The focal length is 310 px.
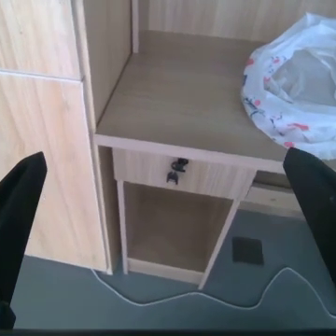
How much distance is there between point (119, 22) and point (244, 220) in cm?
89.4

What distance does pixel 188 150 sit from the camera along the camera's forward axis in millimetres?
581

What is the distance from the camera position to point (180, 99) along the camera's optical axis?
673 mm

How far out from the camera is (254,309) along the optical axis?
105.3 centimetres

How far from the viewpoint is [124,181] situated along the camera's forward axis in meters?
0.69

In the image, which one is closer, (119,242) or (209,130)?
(209,130)

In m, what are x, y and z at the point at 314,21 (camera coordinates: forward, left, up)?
(0.675, -0.302, 0.304)

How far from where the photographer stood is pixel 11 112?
56.6 centimetres

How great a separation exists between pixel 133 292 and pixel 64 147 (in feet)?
2.12

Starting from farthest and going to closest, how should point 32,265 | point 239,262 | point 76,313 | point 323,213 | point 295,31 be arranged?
point 239,262 → point 32,265 → point 76,313 → point 295,31 → point 323,213

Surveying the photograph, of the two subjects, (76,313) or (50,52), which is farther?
(76,313)

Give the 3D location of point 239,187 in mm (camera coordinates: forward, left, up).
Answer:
(655, -147, -42)

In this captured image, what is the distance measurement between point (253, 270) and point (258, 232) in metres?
0.15

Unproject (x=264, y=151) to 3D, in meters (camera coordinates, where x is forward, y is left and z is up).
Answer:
(0.591, -0.177, 0.028)

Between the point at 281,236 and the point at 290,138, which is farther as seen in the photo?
the point at 281,236

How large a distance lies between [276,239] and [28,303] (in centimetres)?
92.7

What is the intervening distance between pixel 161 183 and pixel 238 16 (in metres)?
0.50

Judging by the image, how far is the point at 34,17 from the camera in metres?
0.43

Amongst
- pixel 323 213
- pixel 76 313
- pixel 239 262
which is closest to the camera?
pixel 323 213

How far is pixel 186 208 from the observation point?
3.746 feet

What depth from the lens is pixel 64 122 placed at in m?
0.57

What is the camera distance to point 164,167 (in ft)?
2.06

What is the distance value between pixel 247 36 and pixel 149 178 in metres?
0.49
